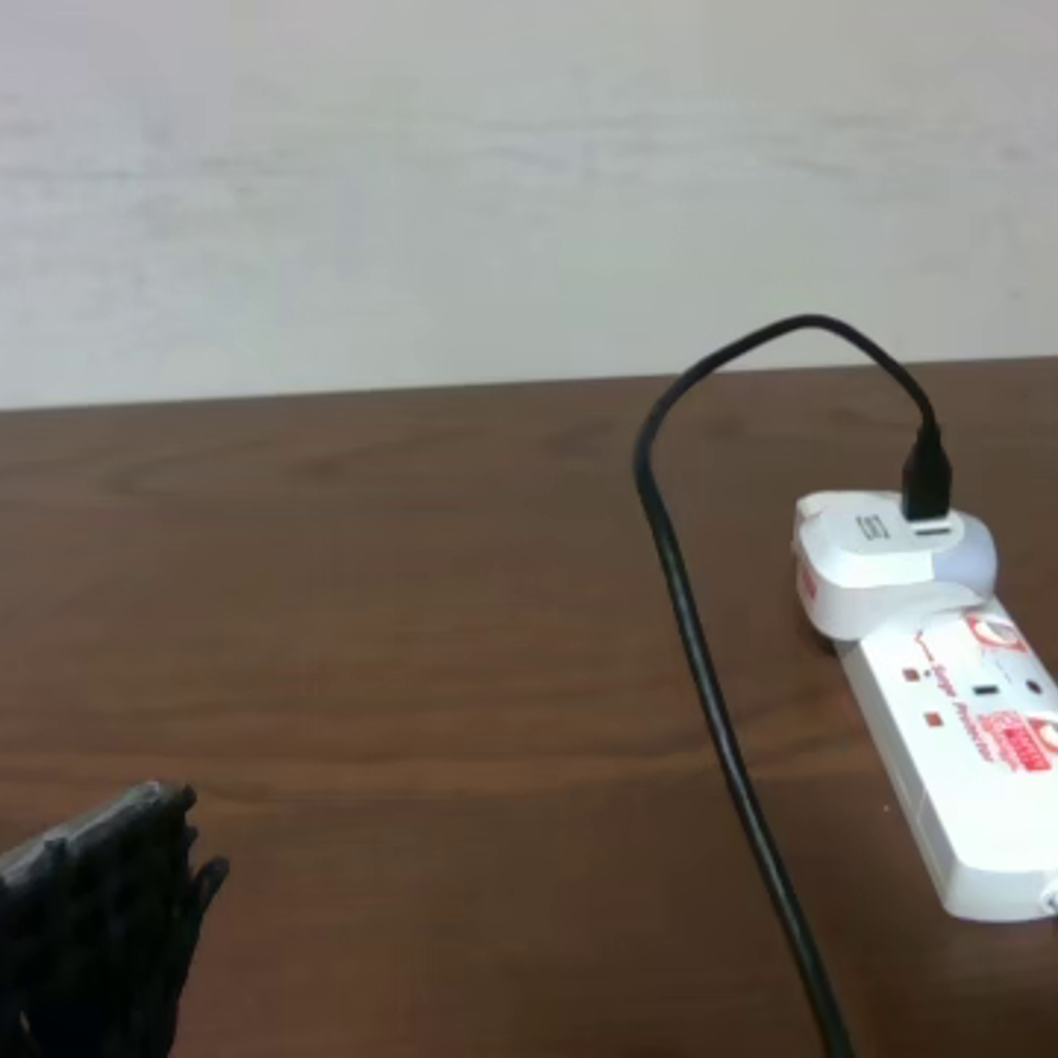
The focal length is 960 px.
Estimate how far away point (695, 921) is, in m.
0.27
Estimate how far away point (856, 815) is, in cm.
30.7
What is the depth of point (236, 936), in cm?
27.5
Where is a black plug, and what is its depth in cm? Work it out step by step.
Position in the image: (930, 468)
Edges: (927, 424), (927, 518)
Span in the image = 518 - 424 = 94 px
Physical span ≈ 3.4 cm
Distance from the camera = focal length · physical span / span in the image = 960 · 3.4 / 94 = 34.7 cm
